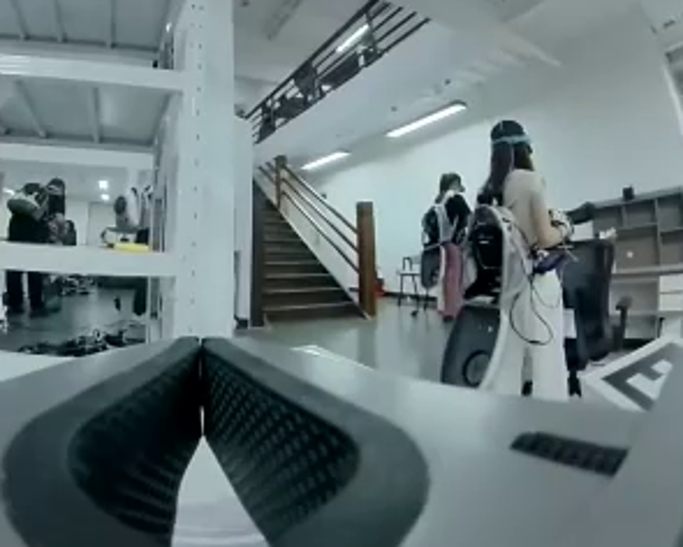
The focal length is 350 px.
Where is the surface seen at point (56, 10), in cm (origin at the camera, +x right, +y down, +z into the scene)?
(-88.1, -85.2, 65.8)

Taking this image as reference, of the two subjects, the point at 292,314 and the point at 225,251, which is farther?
the point at 292,314

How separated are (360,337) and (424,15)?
247.7 cm

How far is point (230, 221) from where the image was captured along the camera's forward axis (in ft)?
3.820

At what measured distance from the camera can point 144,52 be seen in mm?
1038

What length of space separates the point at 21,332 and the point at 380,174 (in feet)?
15.396

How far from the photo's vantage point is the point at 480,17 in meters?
2.325

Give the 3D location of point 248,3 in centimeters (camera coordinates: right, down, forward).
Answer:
(-121.8, -445.8, 459.8)

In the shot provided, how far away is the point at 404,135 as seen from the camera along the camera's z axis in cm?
476.1

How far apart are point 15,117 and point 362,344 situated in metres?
2.723

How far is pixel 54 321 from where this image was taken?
2260 millimetres

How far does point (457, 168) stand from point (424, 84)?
42.44 inches

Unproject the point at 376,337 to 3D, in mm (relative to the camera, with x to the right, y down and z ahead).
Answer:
(291, 524, 3117)

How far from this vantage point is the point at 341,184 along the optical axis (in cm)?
560.1

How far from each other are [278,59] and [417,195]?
3.683 metres

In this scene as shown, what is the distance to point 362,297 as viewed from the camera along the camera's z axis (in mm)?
4087

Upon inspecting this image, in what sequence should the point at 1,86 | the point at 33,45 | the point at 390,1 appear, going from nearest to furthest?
1. the point at 1,86
2. the point at 33,45
3. the point at 390,1

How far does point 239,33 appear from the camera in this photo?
5.240 meters

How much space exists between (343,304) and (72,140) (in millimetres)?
3339

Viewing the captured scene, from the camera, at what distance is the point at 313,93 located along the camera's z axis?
4897 millimetres

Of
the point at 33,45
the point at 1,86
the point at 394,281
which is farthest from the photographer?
the point at 394,281

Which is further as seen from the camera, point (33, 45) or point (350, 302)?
point (350, 302)
